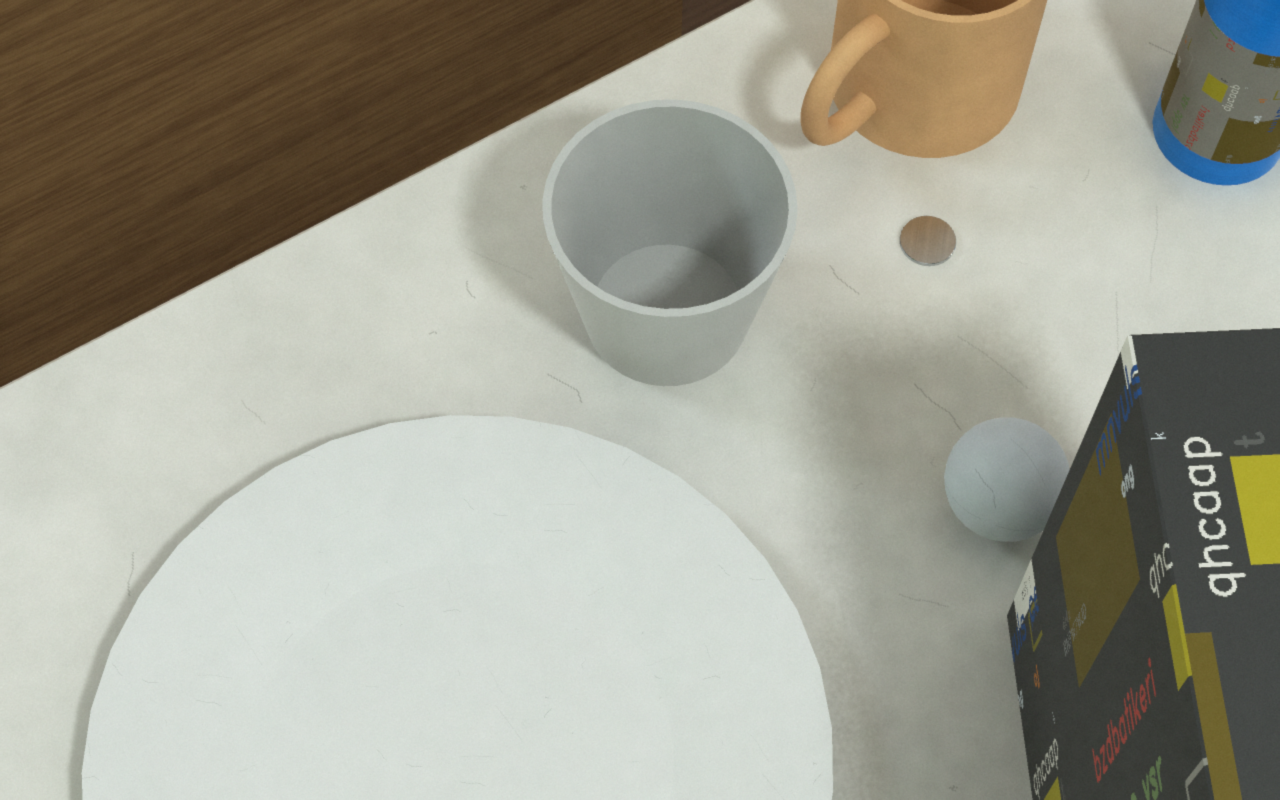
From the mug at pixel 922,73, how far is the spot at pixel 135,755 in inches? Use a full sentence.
The direct distance between the mug at pixel 922,73 and the spot at pixel 135,755 works out to 14 inches.
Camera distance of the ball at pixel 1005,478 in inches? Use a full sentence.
In camera coordinates, the ball at pixel 1005,478 has a depth of 28 inches.
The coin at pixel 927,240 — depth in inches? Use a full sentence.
The estimated depth of the coin at pixel 927,240 from the camera is 32 inches.
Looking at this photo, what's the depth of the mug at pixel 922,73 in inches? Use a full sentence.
The estimated depth of the mug at pixel 922,73 from the camera is 31 inches.
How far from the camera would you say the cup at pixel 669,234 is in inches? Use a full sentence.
The cup at pixel 669,234 has a depth from the camera of 31 inches.
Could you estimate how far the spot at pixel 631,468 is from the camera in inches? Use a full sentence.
The spot at pixel 631,468 sits 30 inches from the camera.
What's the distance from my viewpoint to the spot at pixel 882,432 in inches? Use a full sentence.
Measured from the camera, the spot at pixel 882,432 is 30 inches away.
